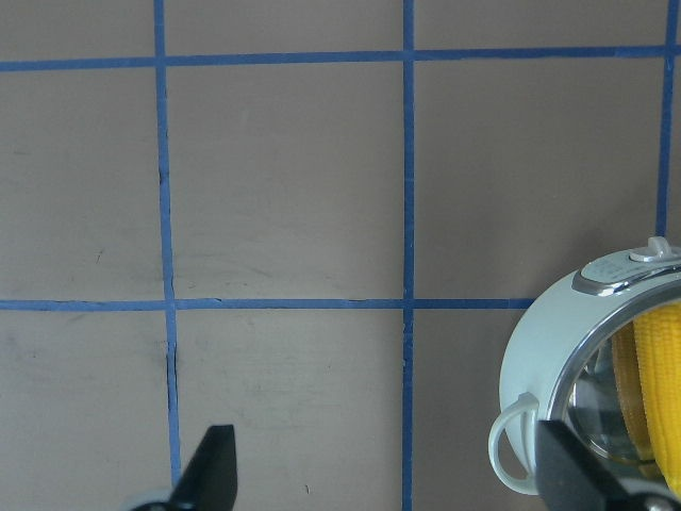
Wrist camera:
What distance is the surface at x=457, y=276 from the camera at?
Answer: 48.3 centimeters
How far into the scene is the surface at x=106, y=442, counting from the camera?
Answer: 51.3 centimeters
The surface at x=457, y=276 and the surface at x=99, y=113: distance?
Answer: 38.6 centimeters
I need to know: is the surface at x=463, y=190 over 89 centimeters from the camera? Reply YES or NO.
Answer: NO
From where this photo was taken, how far away is the surface at x=255, y=338?
Answer: 49.7 centimeters
i need the depth for the surface at x=460, y=368
Answer: 49.1 centimeters
depth of the surface at x=78, y=433
Answer: 51.4 centimeters
Compute the depth of the surface at x=99, y=113 in camera coordinates.
Answer: 48.3 centimeters
